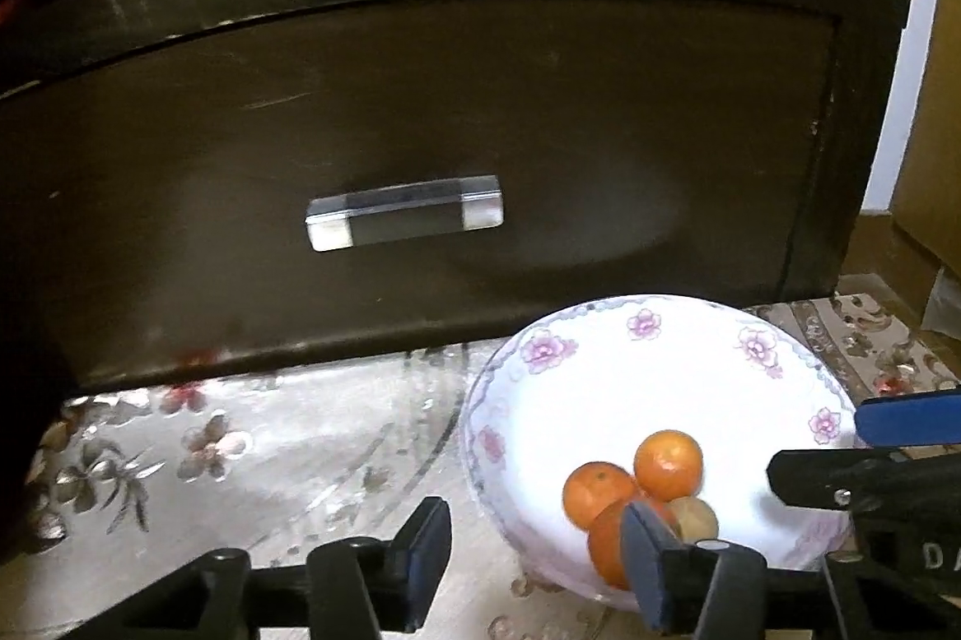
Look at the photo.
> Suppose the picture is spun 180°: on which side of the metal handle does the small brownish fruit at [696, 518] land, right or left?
Left.
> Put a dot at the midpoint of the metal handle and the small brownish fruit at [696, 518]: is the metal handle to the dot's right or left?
Left.
